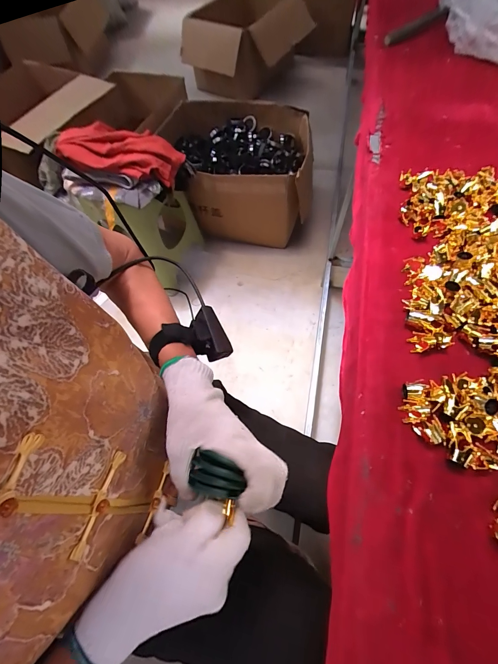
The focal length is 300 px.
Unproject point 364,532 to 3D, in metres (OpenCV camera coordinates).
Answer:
(0.126, 0.219, 0.325)

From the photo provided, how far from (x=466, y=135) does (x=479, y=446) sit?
61.8cm

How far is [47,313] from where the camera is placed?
21.4 centimetres

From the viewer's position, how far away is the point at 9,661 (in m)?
0.196

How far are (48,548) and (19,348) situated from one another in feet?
0.478

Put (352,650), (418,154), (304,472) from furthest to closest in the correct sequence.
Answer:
(418,154) → (304,472) → (352,650)

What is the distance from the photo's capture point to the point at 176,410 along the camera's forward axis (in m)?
0.316

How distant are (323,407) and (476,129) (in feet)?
2.972

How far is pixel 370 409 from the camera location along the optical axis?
381 mm

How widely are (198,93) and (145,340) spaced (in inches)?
84.68

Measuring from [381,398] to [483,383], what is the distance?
123mm

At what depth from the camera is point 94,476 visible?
24.8 cm

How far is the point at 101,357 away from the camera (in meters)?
0.260

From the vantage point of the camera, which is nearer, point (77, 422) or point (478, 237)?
point (77, 422)

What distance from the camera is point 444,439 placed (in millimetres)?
350

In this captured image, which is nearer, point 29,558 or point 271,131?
point 29,558

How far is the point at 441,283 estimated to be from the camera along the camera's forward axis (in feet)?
1.428

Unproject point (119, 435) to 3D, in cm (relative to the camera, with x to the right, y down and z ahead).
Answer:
(-11.7, 9.3, 26.9)

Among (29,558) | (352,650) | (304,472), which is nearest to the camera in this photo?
(29,558)

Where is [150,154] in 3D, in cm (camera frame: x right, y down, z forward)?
(-31.9, -57.6, 96.2)

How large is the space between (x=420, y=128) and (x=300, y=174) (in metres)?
0.607

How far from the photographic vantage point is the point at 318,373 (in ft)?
3.855

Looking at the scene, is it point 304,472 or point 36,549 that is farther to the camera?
point 304,472
